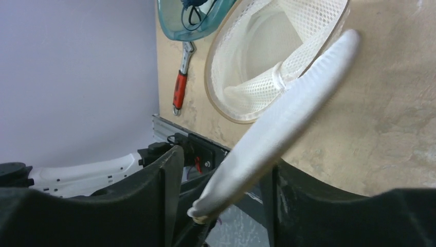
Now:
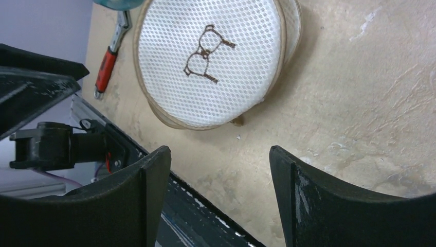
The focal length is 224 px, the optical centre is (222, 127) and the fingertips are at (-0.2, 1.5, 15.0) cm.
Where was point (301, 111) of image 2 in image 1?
[371, 87]
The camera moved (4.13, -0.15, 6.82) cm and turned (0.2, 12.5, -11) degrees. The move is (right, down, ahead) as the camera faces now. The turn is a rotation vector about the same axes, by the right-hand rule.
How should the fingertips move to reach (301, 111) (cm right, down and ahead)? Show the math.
In image 1: (371, 87)
Lens distortion: small, but the parallax is too slight for a reliable depth
Estimated depth ~ 21.4 cm
Right of the camera = (x - centre x) * depth / focal length = (301 - 222) * 21.4 / 224 = 7.5 cm
Down from the camera = (y - centre y) * depth / focal length = (111 - 127) * 21.4 / 224 = -1.5 cm
From the fingertips = (right, down, depth) - fingertips = (7.5, -1.5, 21.4) - (-0.2, 1.5, 15.0) = (7.7, -3.0, 6.4) cm
Would closing now pinch that exact spot? no
